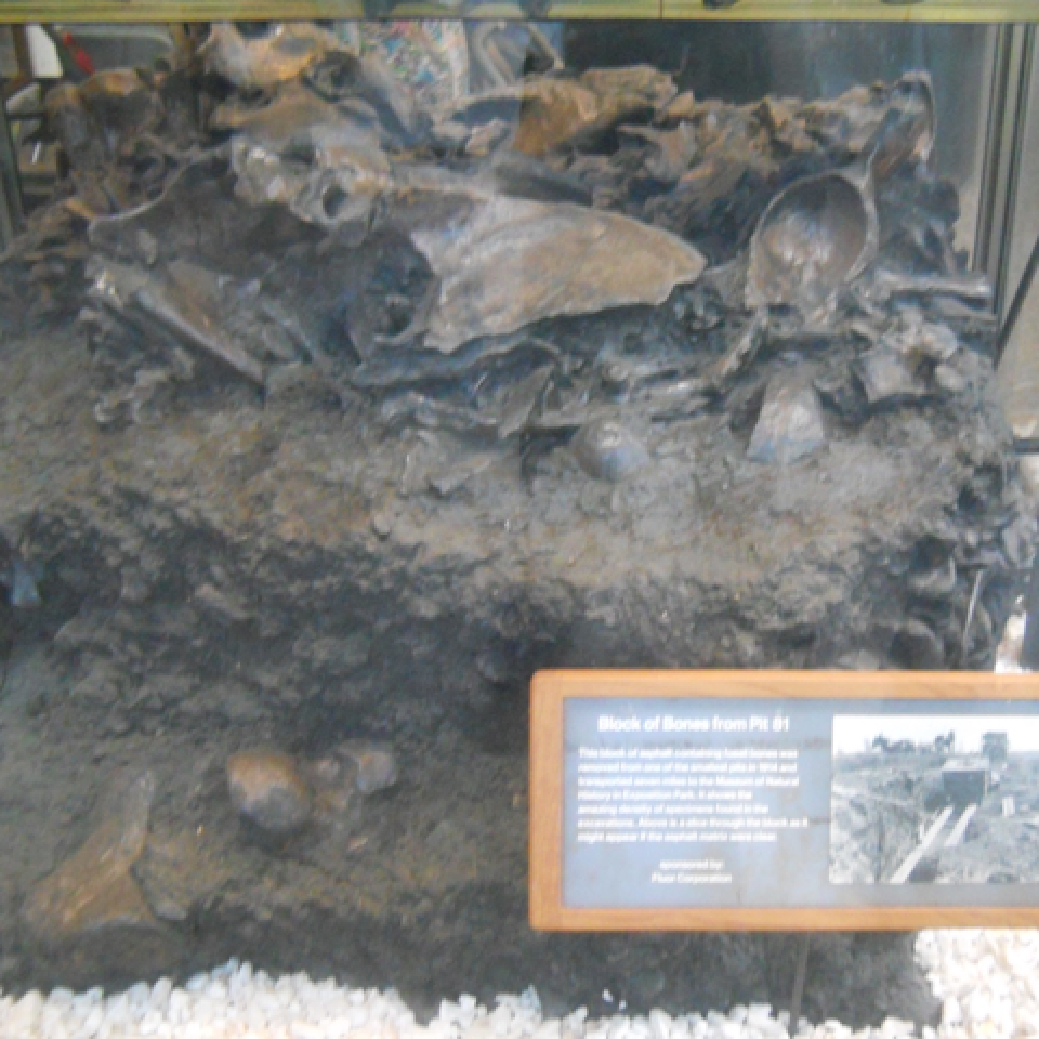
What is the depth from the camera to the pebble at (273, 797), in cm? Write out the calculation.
Opposite edges: (268, 749), (268, 833)
True size across the line of sight ≈ 9.5 cm
Size in pixels = 833 - 749 = 84 px
Focal length ≈ 1480 px
Depth = focal length × true size / size in pixels = 1480 × 9.5 / 84 = 167.4 cm
